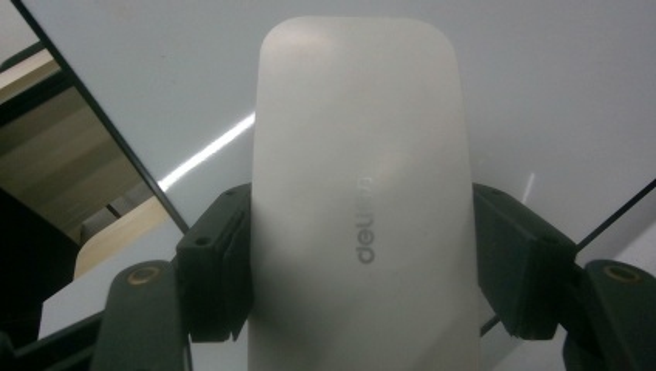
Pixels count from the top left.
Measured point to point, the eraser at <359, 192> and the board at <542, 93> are 5 inches apart.
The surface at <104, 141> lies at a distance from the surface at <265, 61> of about 54 inches.
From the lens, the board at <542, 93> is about 6 inches away.
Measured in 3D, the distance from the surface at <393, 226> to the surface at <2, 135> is 57 inches.
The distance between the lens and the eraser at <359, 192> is 4 inches.
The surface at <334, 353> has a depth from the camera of 3 inches.
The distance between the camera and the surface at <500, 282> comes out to 3 inches.
